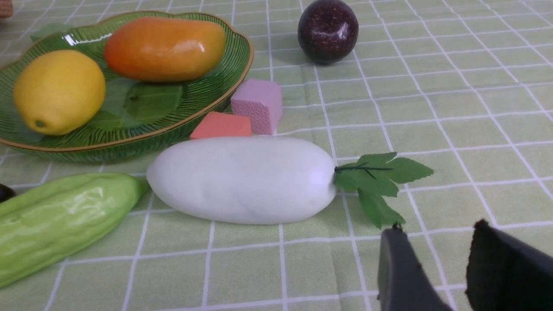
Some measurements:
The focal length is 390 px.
the surface at 302,187-to-surface at 36,84 depth gap = 8cm.
larger camera distance the surface at 186,50 or the surface at 316,284 = The surface at 186,50.
distance from camera to the surface at 74,185 = 25cm.
the surface at 214,81 distance to camera = 41cm.
3D distance between the surface at 316,284 and the surface at 214,81 = 25cm.
